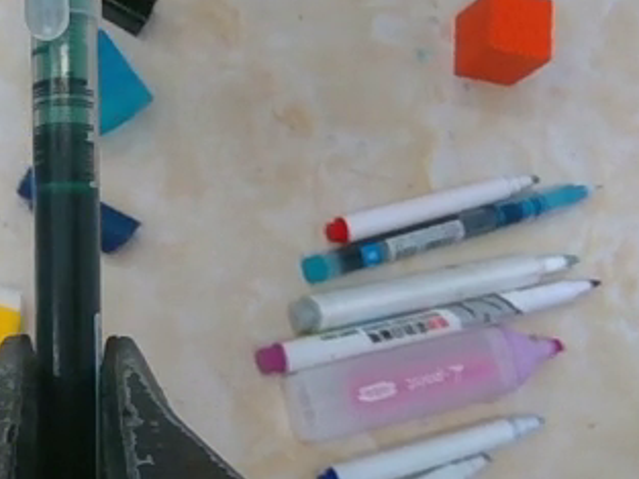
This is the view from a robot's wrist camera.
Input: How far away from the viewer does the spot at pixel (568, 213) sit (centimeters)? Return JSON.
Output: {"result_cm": 36.3}
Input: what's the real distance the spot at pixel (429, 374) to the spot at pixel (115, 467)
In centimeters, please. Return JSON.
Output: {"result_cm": 22.7}
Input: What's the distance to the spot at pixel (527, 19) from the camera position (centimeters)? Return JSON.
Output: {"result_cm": 34.4}
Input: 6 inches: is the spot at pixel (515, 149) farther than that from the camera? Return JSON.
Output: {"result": true}
